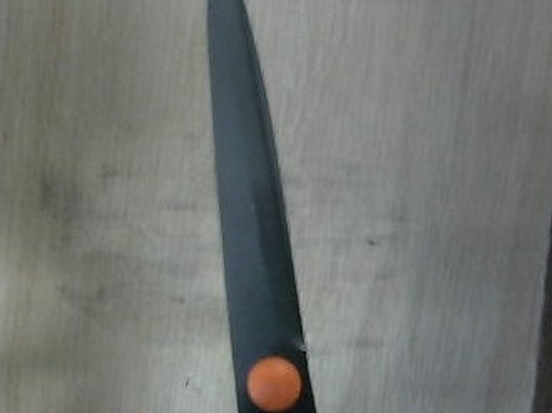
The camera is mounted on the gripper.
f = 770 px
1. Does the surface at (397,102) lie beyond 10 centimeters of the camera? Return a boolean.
True
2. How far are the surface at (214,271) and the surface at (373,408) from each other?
6.6 centimeters
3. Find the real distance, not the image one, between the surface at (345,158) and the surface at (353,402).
7.5 centimeters
